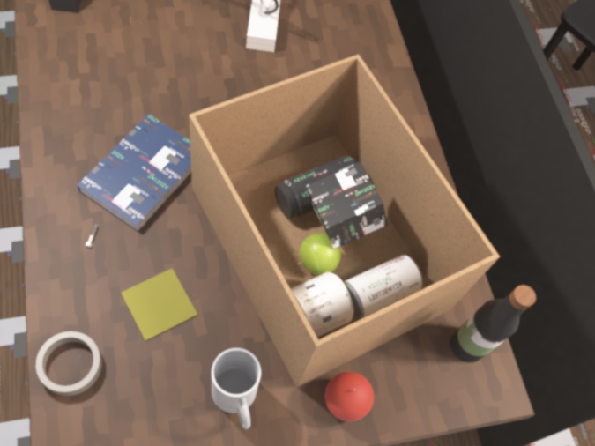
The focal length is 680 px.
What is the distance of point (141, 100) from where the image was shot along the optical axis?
1290 millimetres

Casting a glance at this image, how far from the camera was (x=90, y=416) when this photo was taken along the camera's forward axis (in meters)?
1.016

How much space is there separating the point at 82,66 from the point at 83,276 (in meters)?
0.441

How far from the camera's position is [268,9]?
1371mm

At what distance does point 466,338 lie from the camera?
1069mm

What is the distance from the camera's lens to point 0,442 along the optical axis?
61.91 inches

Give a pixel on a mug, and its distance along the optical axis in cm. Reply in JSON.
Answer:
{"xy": [235, 379], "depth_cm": 106.4}

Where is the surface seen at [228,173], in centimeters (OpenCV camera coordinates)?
(-12.4, -9.0, 122.3)

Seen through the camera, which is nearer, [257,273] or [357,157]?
[257,273]

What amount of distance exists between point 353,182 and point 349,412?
35.6 centimetres

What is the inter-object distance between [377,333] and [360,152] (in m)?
0.361

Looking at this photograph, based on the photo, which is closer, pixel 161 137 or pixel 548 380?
pixel 161 137

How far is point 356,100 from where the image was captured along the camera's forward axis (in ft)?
3.833

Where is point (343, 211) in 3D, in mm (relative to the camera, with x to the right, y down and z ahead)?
(72, -19, 1067)

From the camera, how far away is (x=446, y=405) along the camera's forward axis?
1089 millimetres

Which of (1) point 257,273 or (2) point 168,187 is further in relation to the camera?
(2) point 168,187

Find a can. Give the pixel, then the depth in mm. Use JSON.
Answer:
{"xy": [383, 286], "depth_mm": 1097}

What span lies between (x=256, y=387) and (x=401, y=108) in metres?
0.658

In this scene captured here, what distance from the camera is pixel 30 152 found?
121.0 cm

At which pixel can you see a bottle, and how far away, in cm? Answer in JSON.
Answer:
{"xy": [491, 325], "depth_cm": 99.8}
